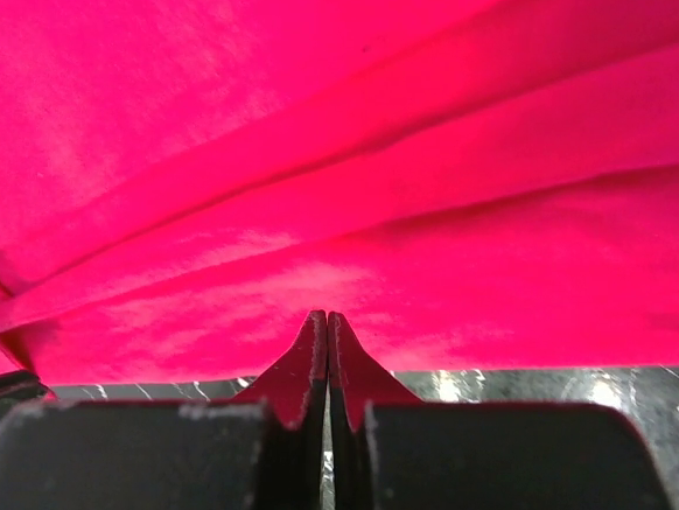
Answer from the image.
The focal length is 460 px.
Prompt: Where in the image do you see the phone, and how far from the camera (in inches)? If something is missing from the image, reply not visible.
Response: not visible

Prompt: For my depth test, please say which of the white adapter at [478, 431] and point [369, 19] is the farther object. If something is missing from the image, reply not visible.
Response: not visible

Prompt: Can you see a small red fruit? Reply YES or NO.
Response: NO

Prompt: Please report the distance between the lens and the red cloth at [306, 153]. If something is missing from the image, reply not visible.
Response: 6.2 inches

